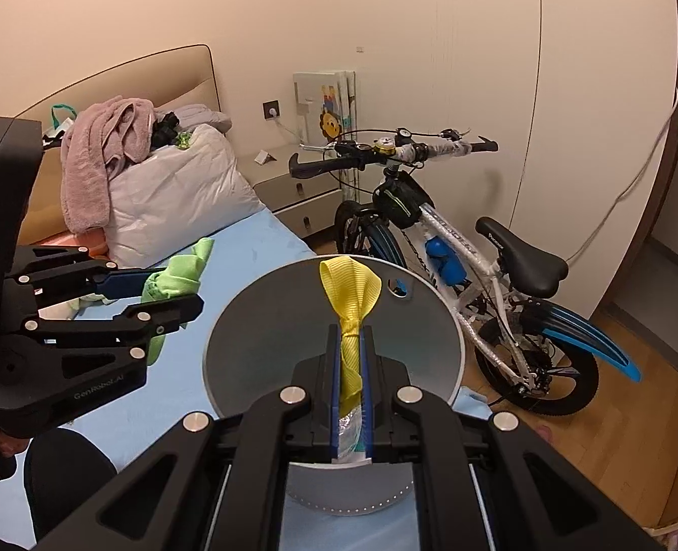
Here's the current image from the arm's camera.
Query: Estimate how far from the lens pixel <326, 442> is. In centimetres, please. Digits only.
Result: 6.9
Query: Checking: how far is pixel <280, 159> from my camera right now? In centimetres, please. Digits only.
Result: 139.2
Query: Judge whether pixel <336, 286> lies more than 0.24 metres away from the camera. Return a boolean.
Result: False
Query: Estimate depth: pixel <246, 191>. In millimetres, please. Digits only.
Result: 929
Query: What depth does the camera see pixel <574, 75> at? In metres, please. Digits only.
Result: 0.478
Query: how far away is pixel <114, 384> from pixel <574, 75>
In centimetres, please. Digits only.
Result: 93.9
